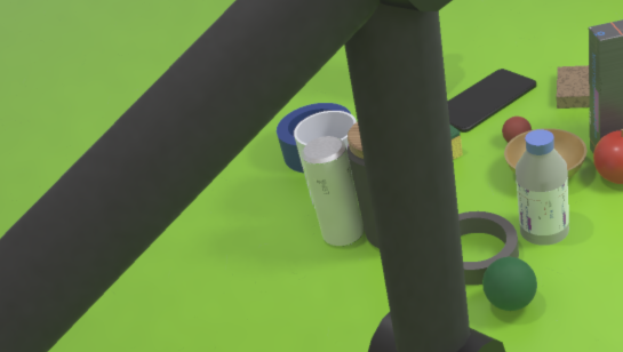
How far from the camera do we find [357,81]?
1.540 feet

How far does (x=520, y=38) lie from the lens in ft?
4.317

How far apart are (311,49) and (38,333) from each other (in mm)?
195

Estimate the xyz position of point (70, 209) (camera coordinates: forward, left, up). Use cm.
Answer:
(39.8, 11.7, -1.6)

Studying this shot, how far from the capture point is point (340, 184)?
3.064 feet

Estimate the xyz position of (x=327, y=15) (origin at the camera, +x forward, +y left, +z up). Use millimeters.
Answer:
(409, -8, 82)

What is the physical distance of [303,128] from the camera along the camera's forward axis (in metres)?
1.037

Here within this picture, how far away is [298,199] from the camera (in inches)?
42.78

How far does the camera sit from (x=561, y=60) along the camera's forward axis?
123.4cm

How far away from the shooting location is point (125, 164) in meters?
0.398

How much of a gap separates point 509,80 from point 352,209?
0.392 metres

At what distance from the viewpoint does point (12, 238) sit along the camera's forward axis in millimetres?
404

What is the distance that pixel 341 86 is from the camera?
1310 millimetres

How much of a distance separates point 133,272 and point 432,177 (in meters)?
0.632

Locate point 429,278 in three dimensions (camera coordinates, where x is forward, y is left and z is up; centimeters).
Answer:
(53.6, -7.9, -6.9)
